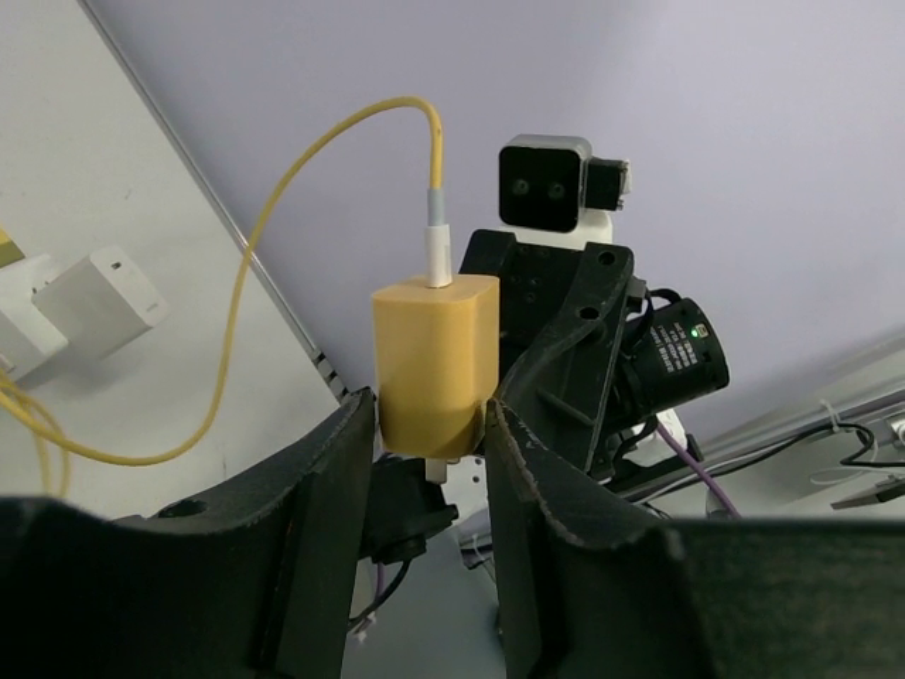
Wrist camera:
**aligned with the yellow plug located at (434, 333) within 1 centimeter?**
No

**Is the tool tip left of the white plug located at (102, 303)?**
No

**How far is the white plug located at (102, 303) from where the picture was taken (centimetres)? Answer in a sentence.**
It's roughly 33.3 centimeters from the lens.

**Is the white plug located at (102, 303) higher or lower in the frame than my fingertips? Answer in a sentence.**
The white plug located at (102, 303) is higher in the frame.

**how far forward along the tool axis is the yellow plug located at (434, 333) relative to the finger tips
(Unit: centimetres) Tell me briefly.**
0.7 centimeters from the fingertips.

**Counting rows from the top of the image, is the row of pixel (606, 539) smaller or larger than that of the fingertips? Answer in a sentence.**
The row number is larger for pixel (606, 539).

